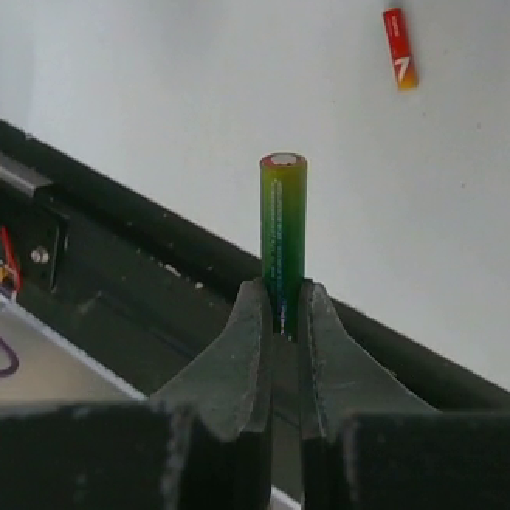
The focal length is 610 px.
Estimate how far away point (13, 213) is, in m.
0.509
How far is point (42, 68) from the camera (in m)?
0.466
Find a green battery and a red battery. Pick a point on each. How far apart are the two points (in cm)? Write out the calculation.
Green battery: pixel (281, 171), depth ≈ 13.0 cm
Red battery: pixel (405, 72), depth ≈ 32.3 cm
Offset across the image ≈ 9.3 cm
Depth offset = 32.3 - 13.0 = 19.3 cm
Distance = sqrt(offset across the image^2 + depth offset^2) = sqrt(9.3^2 + 19.3^2) = 21.4 cm
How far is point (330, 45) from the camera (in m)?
0.348
